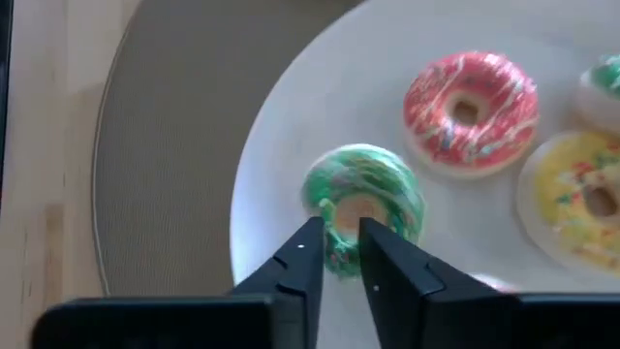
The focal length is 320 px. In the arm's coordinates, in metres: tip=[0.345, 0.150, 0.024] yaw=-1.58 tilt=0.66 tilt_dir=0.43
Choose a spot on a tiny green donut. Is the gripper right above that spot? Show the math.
Tiny green donut: at (363, 198)
Going straight down, the gripper lands at: (349, 228)
Gap right in the image ≈ 0.006 m
Gap up in the image ≈ 0.011 m
Image right, in the arm's axes = (cos(yaw), sin(yaw)) = (cos(-1.58), sin(-1.58)) = (-0.009, -1.000)
Image up, in the arm's axes = (-sin(yaw), cos(yaw)) = (1.000, -0.009)
Move = gap right × image right + gap up × image up = 0.006 × (-0.009, -1.000) + 0.011 × (1.000, -0.009) = (0.011, -0.006) m
Target = tip + move = (0.345, 0.150) + (0.011, -0.006) = (0.356, 0.144) m
Length of the move = √(0.011² + (-0.006)²) = 0.013 m
Lined up (within 0.02 m)? 0.013 < 0.02, so yes
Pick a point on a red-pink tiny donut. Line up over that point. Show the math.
Red-pink tiny donut: at (469, 97)
Going straight down, the gripper lands at: (349, 228)
Gap right in the image ≈ 0.046 m
Gap up in the image ≈ 0.048 m
Image right, in the arm's axes = (cos(yaw), sin(yaw)) = (cos(-1.58), sin(-1.58)) = (-0.009, -1.000)
Image up, in the arm's axes = (-sin(yaw), cos(yaw)) = (1.000, -0.009)
Move = gap right × image right + gap up × image up = 0.046 × (-0.009, -1.000) + 0.048 × (1.000, -0.009) = (0.048, -0.046) m
Target = tip + move = (0.345, 0.150) + (0.048, -0.046) = (0.393, 0.104) m
Length of the move = √(0.048² + (-0.046)²) = 0.066 m
Lined up already (within 0.02 m)? 0.066 ≥ 0.02, so no
